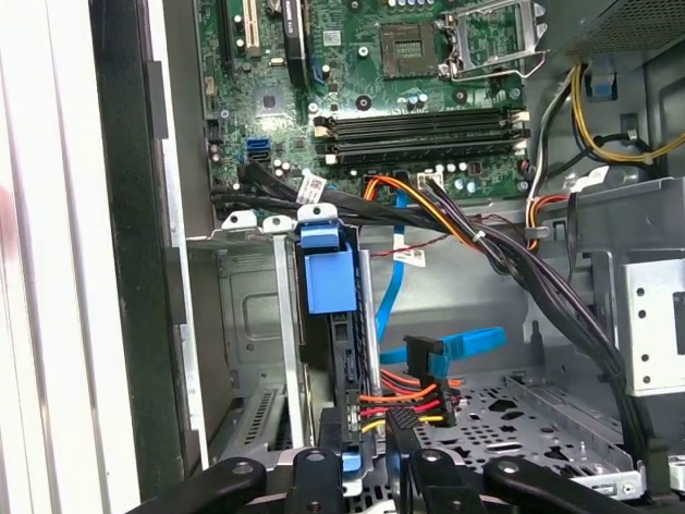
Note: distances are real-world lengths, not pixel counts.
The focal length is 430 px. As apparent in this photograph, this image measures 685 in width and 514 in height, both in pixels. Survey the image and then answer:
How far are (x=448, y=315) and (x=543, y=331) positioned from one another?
0.252ft

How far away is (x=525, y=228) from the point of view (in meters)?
0.324

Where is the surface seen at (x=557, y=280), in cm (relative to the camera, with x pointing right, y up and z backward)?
(12.7, -1.4, -25.6)

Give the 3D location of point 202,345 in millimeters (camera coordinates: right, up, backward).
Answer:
(-85, -54, -261)

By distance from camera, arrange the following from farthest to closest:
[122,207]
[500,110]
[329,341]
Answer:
1. [500,110]
2. [329,341]
3. [122,207]

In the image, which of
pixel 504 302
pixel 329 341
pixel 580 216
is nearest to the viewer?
pixel 329 341

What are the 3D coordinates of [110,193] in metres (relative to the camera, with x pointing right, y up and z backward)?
(-0.091, 0.025, -0.168)

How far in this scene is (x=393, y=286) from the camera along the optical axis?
280 millimetres

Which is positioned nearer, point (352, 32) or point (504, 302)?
point (352, 32)

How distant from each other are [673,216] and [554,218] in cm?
9.3

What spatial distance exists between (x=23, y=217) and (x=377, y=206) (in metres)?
0.283

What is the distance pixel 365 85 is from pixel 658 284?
0.234 m

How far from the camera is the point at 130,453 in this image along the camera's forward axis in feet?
0.564

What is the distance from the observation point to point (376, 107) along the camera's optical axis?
331mm

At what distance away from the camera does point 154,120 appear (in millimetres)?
173

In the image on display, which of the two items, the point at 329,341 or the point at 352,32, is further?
the point at 352,32

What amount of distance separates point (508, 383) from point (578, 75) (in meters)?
0.240

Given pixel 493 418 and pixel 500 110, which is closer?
pixel 493 418

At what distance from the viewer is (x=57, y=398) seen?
33.8cm

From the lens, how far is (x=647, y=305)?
7.61 inches

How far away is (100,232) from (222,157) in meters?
0.163

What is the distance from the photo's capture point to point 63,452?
1.111ft

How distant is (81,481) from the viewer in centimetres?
34.0
